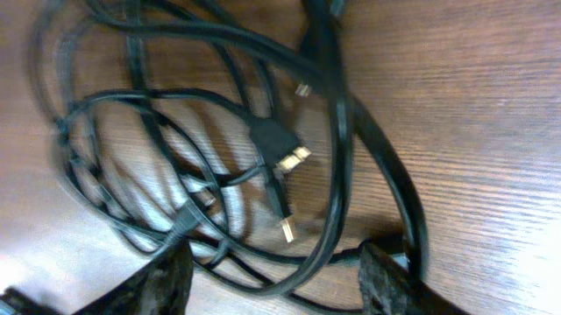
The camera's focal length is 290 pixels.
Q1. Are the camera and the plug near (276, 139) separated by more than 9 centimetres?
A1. yes

